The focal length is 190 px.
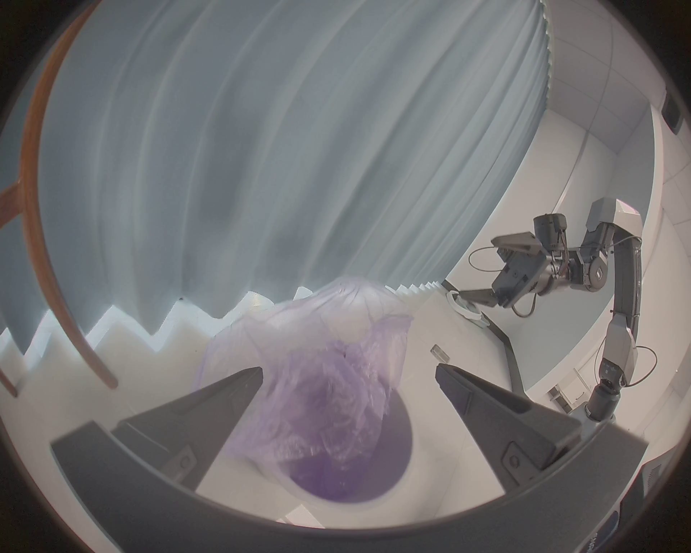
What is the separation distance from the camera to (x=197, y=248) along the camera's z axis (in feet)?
1.08

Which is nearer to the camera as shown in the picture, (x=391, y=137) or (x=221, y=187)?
(x=221, y=187)

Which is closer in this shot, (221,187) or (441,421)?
(221,187)

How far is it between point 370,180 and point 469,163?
60.3cm

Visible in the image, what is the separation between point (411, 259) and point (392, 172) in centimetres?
59.9

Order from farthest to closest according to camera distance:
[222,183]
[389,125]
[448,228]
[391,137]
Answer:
[448,228]
[391,137]
[389,125]
[222,183]

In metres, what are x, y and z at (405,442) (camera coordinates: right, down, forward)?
(0.085, 0.233, 0.202)

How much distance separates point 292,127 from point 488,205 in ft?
5.92

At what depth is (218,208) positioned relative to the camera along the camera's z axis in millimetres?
293

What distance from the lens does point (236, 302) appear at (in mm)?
472

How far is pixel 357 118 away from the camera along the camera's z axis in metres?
0.34

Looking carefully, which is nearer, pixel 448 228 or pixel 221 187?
pixel 221 187

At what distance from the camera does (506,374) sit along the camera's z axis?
41.35 inches

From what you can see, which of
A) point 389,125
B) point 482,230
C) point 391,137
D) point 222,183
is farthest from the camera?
point 482,230

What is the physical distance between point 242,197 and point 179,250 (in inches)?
7.76

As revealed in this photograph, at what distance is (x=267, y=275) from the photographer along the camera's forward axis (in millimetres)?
524

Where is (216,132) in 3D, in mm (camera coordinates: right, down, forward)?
(-221, -249, 227)

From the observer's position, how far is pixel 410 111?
1.333ft

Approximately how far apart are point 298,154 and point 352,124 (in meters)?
0.15

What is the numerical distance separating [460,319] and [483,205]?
99.3 centimetres

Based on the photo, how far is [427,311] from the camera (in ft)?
4.09

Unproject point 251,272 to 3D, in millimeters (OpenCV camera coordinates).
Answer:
(-256, -13, 478)

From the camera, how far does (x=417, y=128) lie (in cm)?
43.9
